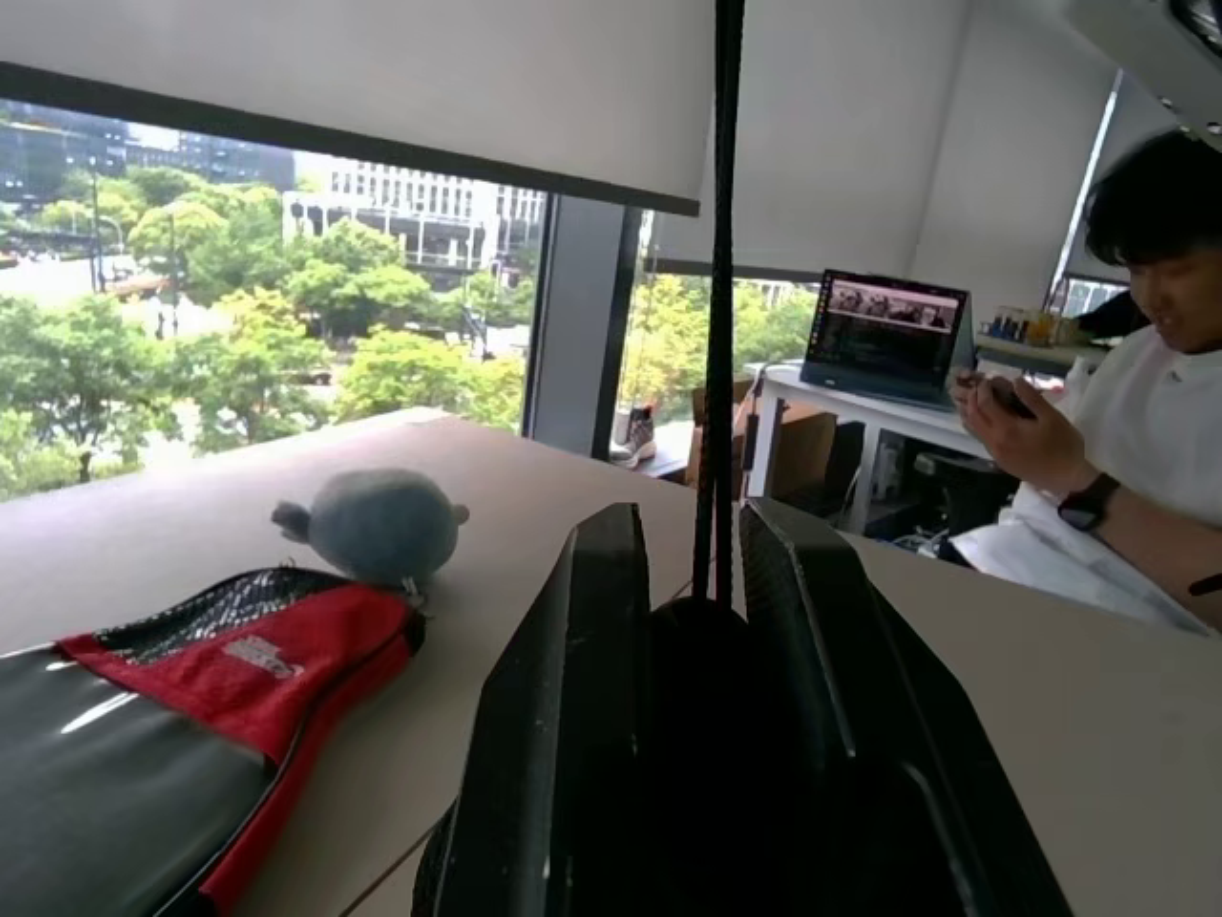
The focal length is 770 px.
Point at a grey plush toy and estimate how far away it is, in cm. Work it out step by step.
Pixel: (377, 526)
Endpoints: (322, 485), (445, 563)
Span in pixels = √((445 − 322)² + (563 − 485)²) = 146 px
Physical span ≈ 7.9 cm
Distance from the camera = focal length × physical span / span in pixels = 770 × 7.9 / 146 = 41.7 cm
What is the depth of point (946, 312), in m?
1.021
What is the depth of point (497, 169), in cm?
80.4
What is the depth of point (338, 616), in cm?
35.6
